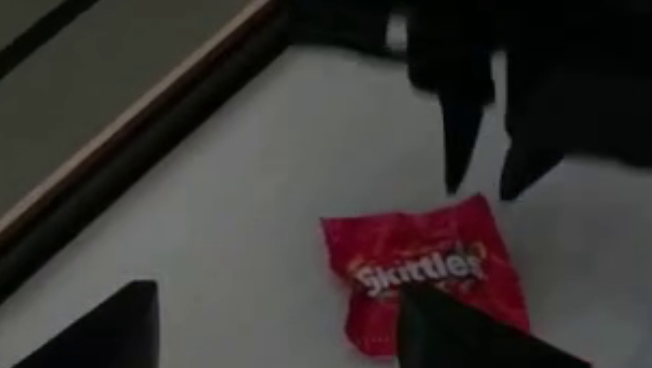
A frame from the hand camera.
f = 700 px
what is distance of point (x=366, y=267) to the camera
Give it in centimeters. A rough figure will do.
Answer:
~32 centimeters.
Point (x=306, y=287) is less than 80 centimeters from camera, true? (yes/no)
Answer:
Yes.
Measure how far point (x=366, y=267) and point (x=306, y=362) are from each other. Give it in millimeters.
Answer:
~50 millimeters.
